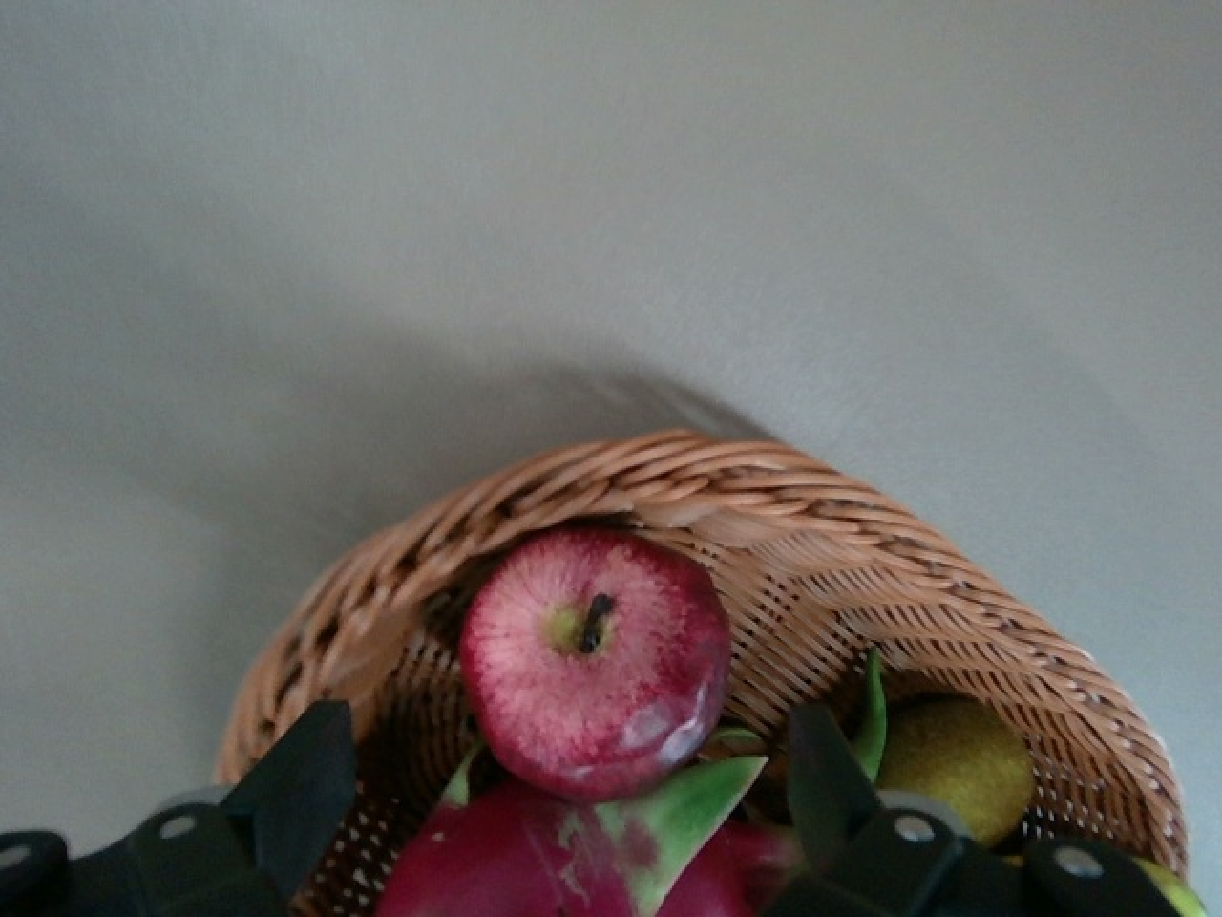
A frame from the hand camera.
Compared with the basket @ x=825, y=572, is the apple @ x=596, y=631 further right or left in the photo?
=> left
To reach the brownish-green fruit @ x=951, y=753, does the apple need to go left or right, judging by the image?
=> right
Is the width of the apple smaller than 2.9cm? (yes/no)
=> no
